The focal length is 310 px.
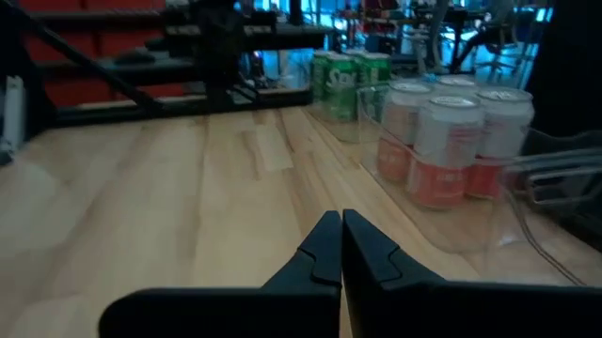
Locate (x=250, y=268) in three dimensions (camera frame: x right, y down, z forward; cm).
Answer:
(-5.0, 9.3, 28.7)

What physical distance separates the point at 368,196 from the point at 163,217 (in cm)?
25.2

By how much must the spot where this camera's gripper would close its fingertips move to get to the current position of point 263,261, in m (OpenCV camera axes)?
(-0.049, 0.070, 0.185)

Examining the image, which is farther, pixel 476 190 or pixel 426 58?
pixel 426 58

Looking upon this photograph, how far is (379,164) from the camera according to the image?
1.385ft

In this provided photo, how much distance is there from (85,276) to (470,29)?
15.365 feet

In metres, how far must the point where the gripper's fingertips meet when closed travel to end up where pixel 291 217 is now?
0.25

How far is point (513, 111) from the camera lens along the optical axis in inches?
12.33

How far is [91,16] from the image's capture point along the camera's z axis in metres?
2.30

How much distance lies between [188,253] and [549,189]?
0.33 meters

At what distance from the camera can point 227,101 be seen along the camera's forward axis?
2.311ft

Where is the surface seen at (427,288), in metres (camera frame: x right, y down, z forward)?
(0.018, 0.017, 0.043)

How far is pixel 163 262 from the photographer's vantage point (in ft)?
0.97

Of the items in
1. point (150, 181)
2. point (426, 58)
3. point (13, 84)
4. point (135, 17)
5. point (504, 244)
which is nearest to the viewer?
point (504, 244)

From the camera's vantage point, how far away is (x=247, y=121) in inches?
25.68

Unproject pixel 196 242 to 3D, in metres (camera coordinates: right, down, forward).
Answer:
(-0.113, 0.076, 0.319)

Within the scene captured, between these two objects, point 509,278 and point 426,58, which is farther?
point 426,58

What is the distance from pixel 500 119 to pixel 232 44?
1.319 ft

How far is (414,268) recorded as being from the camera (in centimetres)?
6.4

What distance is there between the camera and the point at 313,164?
468 millimetres

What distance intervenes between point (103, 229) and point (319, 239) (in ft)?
1.15

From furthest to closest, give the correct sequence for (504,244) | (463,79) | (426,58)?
(426,58), (463,79), (504,244)

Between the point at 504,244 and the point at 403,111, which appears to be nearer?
the point at 504,244

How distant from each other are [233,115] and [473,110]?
0.51 m

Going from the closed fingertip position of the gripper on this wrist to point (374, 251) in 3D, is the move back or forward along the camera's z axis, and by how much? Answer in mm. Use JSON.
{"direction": "back", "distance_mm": 36}

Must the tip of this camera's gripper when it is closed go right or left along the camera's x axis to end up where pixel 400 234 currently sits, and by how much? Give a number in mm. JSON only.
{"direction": "right", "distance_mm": 93}

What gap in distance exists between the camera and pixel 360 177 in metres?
0.43
